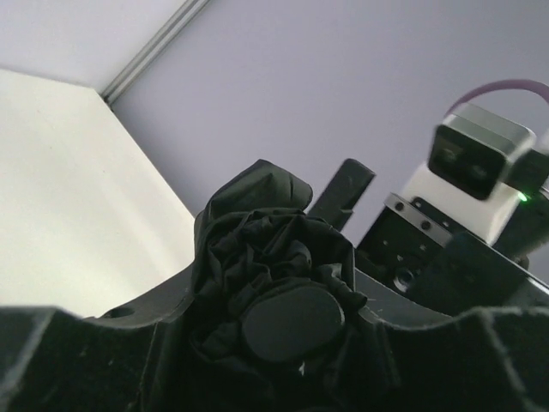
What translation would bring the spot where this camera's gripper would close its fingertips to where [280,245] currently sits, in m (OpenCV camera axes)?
(0.003, -0.007, -0.053)

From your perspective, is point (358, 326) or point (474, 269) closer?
point (358, 326)

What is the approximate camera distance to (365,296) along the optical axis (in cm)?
8.5

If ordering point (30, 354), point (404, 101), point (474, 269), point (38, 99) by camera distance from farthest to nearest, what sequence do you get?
point (404, 101)
point (38, 99)
point (474, 269)
point (30, 354)

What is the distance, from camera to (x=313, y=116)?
0.807m

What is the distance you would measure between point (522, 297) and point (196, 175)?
81.3cm

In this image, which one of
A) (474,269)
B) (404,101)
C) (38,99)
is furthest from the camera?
(404,101)

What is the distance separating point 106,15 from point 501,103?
85.1 cm

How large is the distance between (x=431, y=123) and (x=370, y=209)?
240mm

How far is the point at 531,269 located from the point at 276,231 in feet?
2.968

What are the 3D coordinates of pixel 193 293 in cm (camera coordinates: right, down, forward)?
(-2.3, 2.3, 9.1)

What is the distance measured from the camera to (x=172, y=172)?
35.40 inches

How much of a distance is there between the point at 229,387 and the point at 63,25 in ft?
2.507

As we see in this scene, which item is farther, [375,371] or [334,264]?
[334,264]

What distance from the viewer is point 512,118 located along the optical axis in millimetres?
730

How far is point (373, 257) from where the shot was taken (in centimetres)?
22.2

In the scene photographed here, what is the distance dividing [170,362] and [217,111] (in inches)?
32.94

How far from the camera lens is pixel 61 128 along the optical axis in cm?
62.8

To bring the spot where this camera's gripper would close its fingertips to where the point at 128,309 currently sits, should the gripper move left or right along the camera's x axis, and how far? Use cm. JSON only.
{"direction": "left", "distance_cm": 3.3}

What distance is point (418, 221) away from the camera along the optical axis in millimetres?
206

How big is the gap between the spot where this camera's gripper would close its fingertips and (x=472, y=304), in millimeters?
107

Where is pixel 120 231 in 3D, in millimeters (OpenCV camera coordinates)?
(-277, 40, 588)

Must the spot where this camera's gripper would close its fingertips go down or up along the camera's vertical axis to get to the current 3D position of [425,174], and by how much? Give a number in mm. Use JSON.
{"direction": "up", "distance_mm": 39}

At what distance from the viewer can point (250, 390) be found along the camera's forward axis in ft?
0.243

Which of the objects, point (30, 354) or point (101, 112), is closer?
point (30, 354)

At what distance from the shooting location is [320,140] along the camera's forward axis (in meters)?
0.815

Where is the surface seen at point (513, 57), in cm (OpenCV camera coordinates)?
(50.5, -32.3, 71.0)
